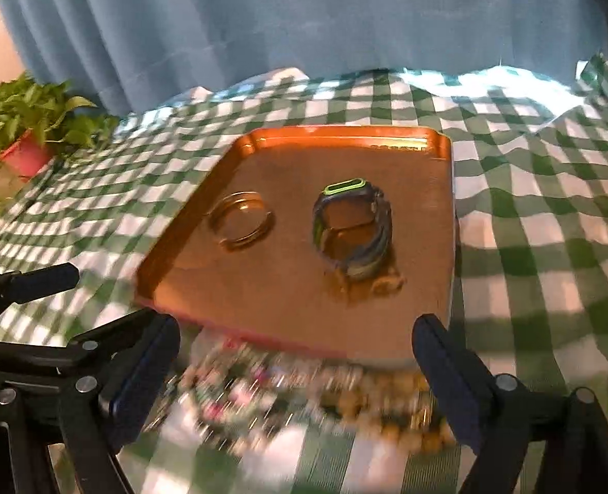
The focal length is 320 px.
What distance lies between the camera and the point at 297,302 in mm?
217

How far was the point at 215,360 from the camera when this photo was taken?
19.1 centimetres

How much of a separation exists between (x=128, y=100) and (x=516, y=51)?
0.765 metres

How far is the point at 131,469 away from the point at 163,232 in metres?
0.213

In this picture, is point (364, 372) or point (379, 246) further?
point (379, 246)

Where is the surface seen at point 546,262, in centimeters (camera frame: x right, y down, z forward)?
(17.5, 1.4, 17.9)

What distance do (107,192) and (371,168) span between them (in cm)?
39.8

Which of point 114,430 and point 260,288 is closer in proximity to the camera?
point 114,430

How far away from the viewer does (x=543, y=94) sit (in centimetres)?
33.3

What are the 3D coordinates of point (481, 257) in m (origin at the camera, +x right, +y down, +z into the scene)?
(0.126, 0.009, 0.200)

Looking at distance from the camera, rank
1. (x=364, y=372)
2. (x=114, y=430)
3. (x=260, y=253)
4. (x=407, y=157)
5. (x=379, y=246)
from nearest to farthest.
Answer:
1. (x=114, y=430)
2. (x=364, y=372)
3. (x=379, y=246)
4. (x=260, y=253)
5. (x=407, y=157)

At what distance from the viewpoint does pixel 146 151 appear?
0.488 m

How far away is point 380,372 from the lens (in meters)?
0.160

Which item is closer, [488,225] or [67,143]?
[488,225]

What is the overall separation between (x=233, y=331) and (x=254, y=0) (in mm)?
524

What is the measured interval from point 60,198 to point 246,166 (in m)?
0.419

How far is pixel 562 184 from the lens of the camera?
21.8 centimetres

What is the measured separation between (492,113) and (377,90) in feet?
0.568

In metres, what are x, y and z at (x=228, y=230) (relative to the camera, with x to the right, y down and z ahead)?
(-0.070, -0.015, 0.286)

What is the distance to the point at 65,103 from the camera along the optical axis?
1.676 ft

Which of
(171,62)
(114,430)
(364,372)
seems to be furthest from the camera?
(171,62)

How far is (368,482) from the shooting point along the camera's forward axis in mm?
126

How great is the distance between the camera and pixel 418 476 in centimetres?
12.0
